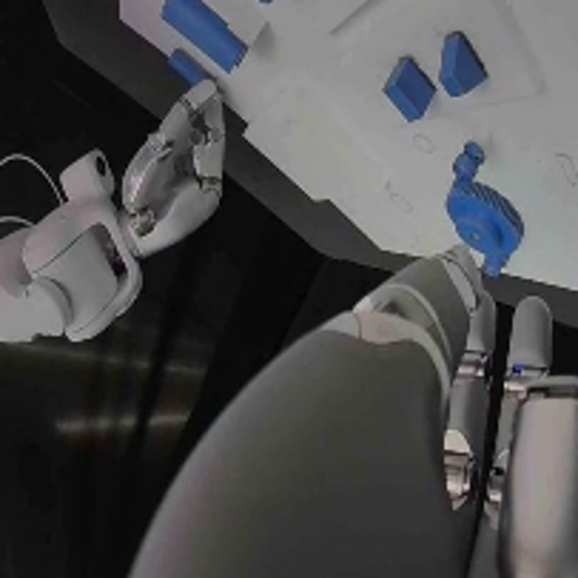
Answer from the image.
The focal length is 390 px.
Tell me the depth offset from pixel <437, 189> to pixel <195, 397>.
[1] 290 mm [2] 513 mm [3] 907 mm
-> [3] 907 mm
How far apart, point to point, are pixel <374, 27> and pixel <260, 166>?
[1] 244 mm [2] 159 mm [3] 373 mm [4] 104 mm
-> [3] 373 mm
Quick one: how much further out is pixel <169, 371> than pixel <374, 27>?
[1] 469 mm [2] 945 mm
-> [2] 945 mm
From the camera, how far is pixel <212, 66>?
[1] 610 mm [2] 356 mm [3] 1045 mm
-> [2] 356 mm
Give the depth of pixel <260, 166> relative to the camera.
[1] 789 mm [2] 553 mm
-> [2] 553 mm
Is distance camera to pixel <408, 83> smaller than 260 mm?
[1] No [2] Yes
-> [2] Yes
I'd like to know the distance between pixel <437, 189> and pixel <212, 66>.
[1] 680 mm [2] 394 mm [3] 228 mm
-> [3] 228 mm
